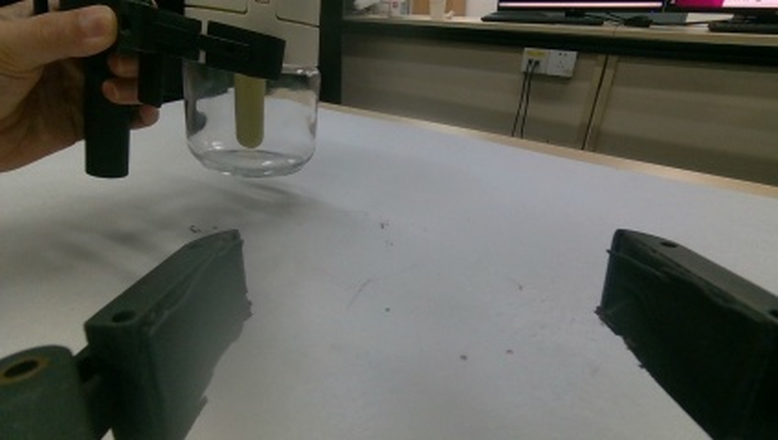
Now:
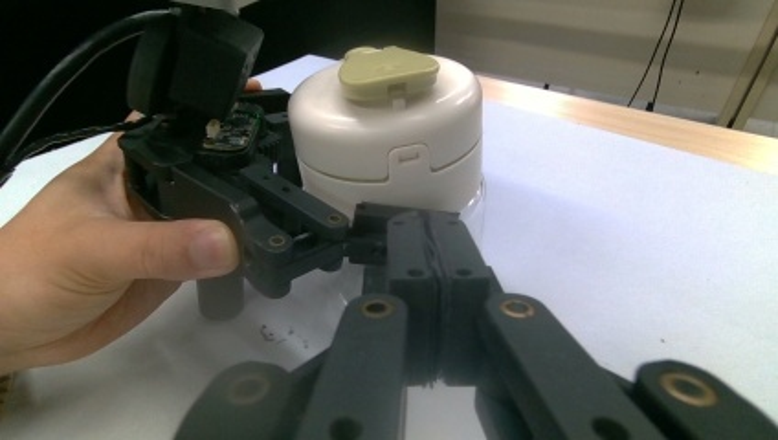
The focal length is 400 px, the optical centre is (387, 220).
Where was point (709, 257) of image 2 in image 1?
[504, 186]
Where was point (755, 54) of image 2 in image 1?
[582, 128]
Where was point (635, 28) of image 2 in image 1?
[501, 103]
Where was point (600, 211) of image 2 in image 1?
[442, 167]
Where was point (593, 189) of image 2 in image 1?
[440, 158]
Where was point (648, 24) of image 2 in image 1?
[509, 103]
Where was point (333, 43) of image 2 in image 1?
hidden
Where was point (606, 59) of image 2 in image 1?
[482, 126]
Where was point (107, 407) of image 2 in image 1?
[56, 264]
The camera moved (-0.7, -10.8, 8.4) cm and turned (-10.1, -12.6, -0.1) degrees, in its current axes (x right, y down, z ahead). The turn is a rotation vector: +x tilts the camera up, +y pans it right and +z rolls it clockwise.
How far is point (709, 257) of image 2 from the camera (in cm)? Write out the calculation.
Match in image 1: (504, 186)
Lens distortion: small
Corrected for the turn = (504, 186) rotated by (10.1, 12.6, 0.1) degrees = (614, 106)
Parallax in y = 106 - 257 = -151 px
Pixels from centre = 106 - 220 = -114 px
Depth = (focal length * move down - pixels from centre * move ahead) / parallax = (400 * (-10.8) - (-114) * 8.4) / (-151) = (-4320 - (-957.6)) / (-151) = -3362.4 / (-151) = 22.3 cm
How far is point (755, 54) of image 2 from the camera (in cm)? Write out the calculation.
Match in image 1: (582, 128)
Lens distortion: small
Corrected for the turn = (582, 128) rotated by (10.1, 12.6, 0.1) degrees = (725, 29)
Parallax in x = 725 - 755 = -30 px
Pixels from centre = 725 - 387 = 338 px
Depth = (focal length * move right - pixels from centre * move ahead) / parallax = (400 * (-0.7) - 338 * 8.4) / (-30) = (-280 - 2839.2) / (-30) = -3119.2 / (-30) = 104.0 cm
